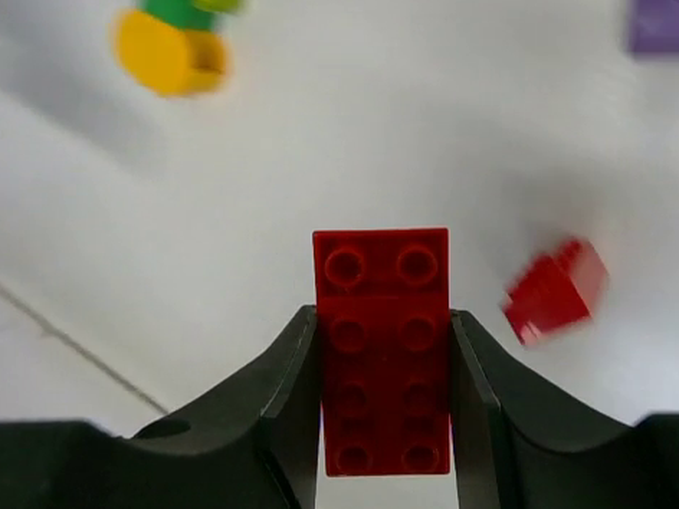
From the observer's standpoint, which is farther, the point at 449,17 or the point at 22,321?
the point at 22,321

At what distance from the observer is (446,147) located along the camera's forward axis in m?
0.285

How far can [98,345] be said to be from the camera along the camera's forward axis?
1.559 ft

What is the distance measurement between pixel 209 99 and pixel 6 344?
13.02 inches

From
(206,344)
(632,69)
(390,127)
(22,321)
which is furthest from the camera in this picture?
(22,321)

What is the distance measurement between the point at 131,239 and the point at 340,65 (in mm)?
212

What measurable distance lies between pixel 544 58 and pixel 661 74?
51mm

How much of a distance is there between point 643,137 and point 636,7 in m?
0.056

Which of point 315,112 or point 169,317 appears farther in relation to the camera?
point 169,317

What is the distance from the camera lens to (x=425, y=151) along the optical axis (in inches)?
11.49

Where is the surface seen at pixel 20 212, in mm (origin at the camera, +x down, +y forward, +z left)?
(-35, 482, 257)

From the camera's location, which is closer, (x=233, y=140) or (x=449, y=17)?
(x=449, y=17)

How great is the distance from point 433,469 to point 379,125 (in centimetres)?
20.4

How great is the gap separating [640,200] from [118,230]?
1.144 ft

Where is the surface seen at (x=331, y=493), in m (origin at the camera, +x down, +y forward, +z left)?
(0.161, 0.386, 0.005)

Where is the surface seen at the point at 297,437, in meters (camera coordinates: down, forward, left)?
(0.031, 0.096, 0.007)

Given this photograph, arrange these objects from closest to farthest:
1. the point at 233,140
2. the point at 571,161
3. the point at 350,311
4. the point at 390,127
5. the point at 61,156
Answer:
1. the point at 350,311
2. the point at 571,161
3. the point at 390,127
4. the point at 233,140
5. the point at 61,156

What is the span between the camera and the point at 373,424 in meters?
0.137

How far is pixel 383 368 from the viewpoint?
135 millimetres

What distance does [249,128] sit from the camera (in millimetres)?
346

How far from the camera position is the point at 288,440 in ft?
0.292

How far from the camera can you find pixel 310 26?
308mm

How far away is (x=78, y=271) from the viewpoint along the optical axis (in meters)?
0.464
